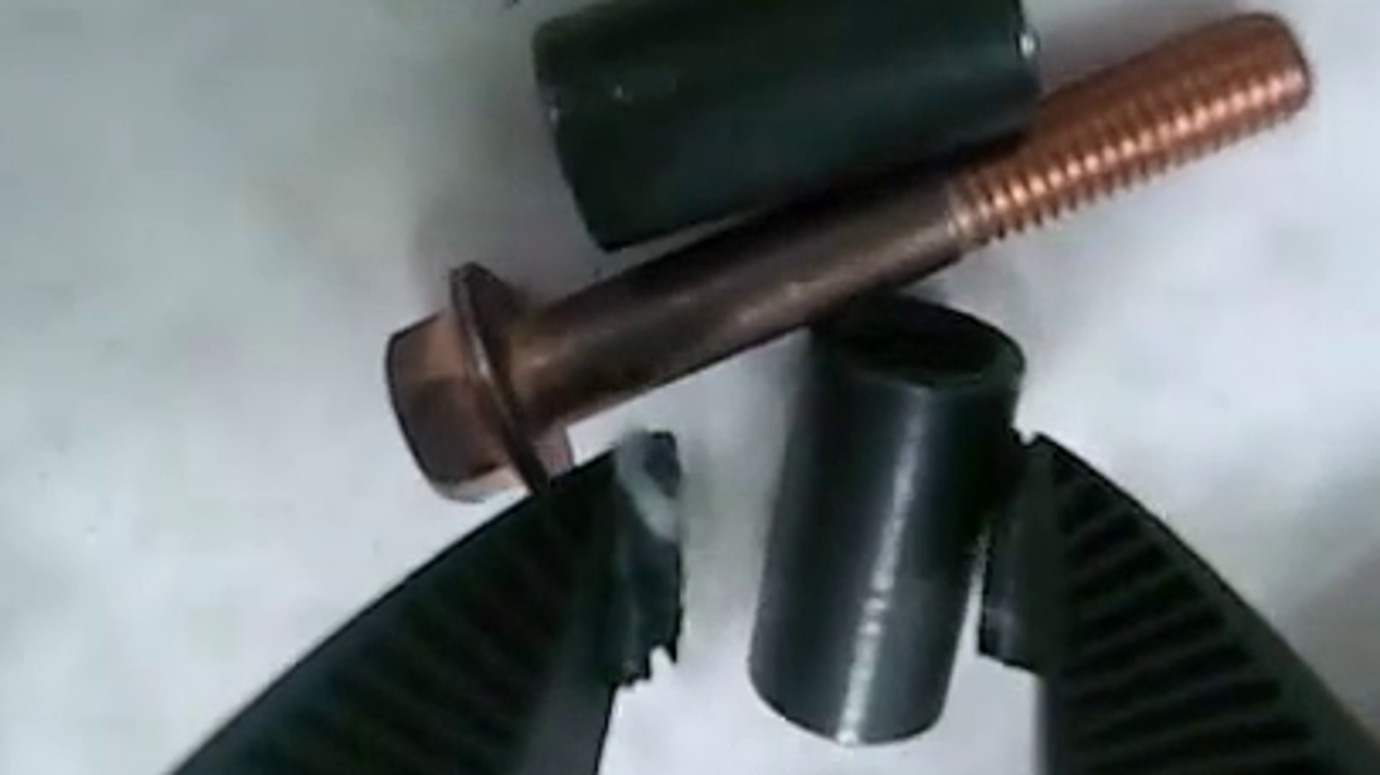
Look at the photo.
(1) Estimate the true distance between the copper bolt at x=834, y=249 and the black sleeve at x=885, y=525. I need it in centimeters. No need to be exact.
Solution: 2
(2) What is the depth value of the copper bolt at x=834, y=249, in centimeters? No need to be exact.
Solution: 12
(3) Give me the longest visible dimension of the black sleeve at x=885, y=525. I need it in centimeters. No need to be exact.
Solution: 4
